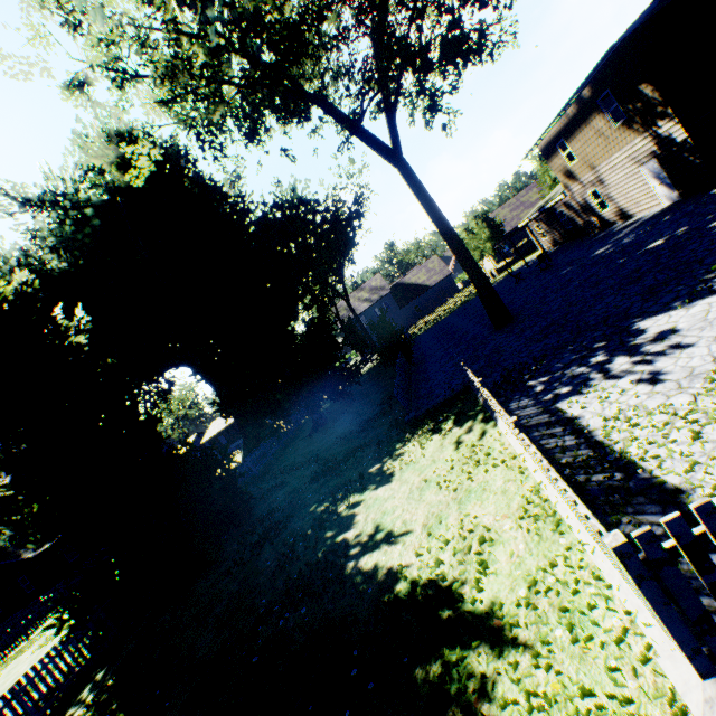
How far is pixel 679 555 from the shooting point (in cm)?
235

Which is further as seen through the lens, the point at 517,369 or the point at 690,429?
the point at 517,369

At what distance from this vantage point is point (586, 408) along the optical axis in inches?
253

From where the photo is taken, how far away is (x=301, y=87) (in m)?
17.8

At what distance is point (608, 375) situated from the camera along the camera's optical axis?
6973mm

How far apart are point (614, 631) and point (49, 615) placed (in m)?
34.5

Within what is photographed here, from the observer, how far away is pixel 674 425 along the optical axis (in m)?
4.79

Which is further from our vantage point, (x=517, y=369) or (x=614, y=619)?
(x=517, y=369)

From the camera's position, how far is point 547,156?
23594mm

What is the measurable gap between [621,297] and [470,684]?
34.7 feet

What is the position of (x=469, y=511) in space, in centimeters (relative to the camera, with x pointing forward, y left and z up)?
(596, -185, -256)

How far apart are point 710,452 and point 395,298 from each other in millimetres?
61493

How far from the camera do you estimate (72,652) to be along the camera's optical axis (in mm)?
10586

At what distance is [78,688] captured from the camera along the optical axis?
32.8 ft

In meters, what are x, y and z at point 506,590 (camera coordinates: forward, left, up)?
(4.21, -1.74, -2.73)

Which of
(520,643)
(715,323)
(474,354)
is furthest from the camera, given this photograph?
(474,354)

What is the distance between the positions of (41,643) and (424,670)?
25689mm

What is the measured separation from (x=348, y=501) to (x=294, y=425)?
2384 cm

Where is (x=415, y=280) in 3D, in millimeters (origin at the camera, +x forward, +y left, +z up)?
(64000, -10300, 13900)

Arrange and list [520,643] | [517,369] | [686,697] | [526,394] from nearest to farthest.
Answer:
[686,697], [520,643], [526,394], [517,369]

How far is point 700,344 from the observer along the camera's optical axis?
600cm

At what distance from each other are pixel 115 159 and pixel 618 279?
29444 millimetres

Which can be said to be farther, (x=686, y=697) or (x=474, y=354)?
(x=474, y=354)
